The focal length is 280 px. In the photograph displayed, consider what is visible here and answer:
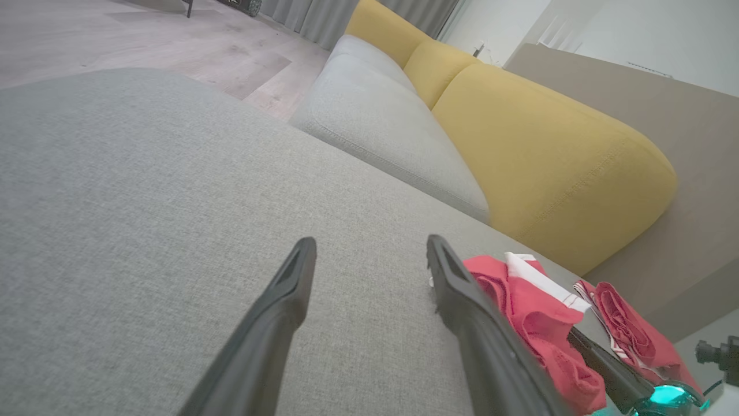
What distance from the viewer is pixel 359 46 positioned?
1942mm

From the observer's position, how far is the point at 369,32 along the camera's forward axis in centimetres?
250.9

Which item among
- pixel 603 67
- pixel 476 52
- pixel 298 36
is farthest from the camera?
pixel 298 36

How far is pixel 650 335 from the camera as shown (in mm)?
402

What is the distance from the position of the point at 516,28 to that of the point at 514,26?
0.088 feet

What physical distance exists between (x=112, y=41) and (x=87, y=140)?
132.0 cm

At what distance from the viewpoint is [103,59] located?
3.085 feet

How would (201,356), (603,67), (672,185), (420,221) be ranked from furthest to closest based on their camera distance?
(603,67) > (672,185) > (420,221) > (201,356)

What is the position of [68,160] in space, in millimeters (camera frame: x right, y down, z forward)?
(-221, -44, 197)

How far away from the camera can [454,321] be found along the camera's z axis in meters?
0.081

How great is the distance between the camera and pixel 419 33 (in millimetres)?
2510

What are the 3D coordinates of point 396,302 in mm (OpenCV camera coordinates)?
(24, 72, 247)

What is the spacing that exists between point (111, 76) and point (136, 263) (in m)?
0.287

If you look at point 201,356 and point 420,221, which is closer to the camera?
point 201,356

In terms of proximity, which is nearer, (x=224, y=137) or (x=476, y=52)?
(x=224, y=137)

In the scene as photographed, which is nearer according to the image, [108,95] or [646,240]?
[108,95]

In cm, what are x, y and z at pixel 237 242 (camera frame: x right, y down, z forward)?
(-10.0, 1.7, 21.4)

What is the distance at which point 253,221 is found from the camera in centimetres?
23.6

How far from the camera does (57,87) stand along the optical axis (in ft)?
0.840

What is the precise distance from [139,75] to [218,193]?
9.63 inches

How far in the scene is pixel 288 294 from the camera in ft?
0.263

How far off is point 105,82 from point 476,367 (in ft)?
1.424

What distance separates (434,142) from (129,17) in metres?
1.611
